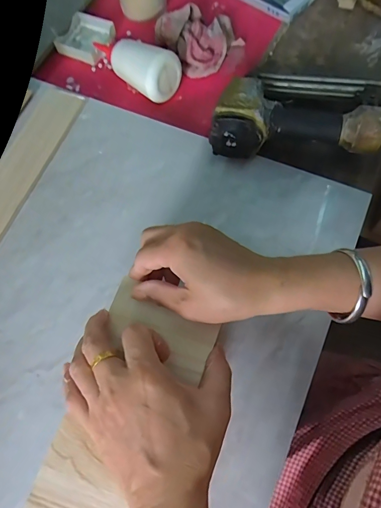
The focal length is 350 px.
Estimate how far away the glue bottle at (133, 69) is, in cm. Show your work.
Endpoints: (94, 42), (169, 99)
Actual size ~ 13.6 cm
Size in the image = sqrt((169 - 94)**2 + (99 - 42)**2) = 94 px
Distance = focal length * actual size / size in the image = 350 * 13.6 / 94 = 50.6 cm
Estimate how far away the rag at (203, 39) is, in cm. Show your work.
Endpoints: (155, 42), (245, 42)
Actual size ~ 13.5 cm
Size in the image = 245 - 155 = 90 px
Distance = focal length * actual size / size in the image = 350 * 13.5 / 90 = 52.5 cm
